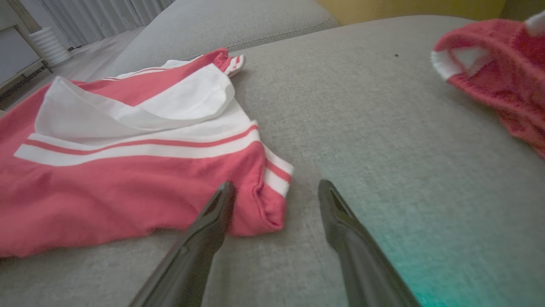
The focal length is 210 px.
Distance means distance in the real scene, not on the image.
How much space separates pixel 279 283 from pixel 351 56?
0.196 m

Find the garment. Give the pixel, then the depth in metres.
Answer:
(127,171), 0.100 metres

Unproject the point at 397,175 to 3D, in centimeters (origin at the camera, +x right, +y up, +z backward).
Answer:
(5.9, -0.2, -9.9)

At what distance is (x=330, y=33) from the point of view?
256 millimetres

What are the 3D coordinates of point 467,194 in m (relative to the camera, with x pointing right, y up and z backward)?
(0.084, -0.010, -0.088)

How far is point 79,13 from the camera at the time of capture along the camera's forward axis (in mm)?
2593

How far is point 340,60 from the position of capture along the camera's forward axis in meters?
0.184

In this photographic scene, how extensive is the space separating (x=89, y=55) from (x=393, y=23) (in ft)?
10.528

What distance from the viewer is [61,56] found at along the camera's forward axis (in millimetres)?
2282

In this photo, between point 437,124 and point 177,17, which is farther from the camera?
point 177,17

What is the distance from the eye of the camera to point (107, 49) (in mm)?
2263

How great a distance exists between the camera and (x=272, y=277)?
0.263ft

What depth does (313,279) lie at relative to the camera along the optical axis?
0.078 meters

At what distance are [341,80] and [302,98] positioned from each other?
3.6 centimetres

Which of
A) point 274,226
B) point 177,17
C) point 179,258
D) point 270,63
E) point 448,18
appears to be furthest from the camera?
point 177,17

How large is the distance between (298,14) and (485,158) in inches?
18.67

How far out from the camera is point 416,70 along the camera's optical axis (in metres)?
0.156

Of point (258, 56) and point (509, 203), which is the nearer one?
point (509, 203)
